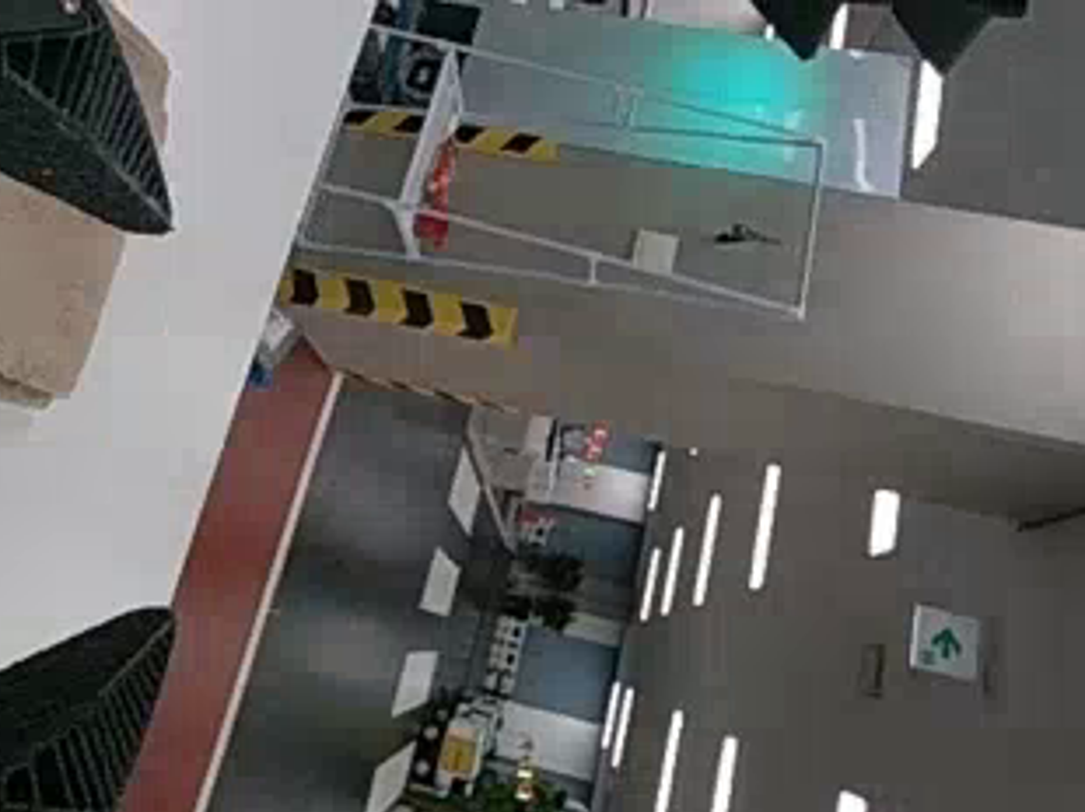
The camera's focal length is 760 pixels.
- How wide is the sign located at (943, 642) from the gripper's point of view?
- approximately 0.24 m
- Find the depth of the sign located at (943, 642).
- approximately 2.79 m
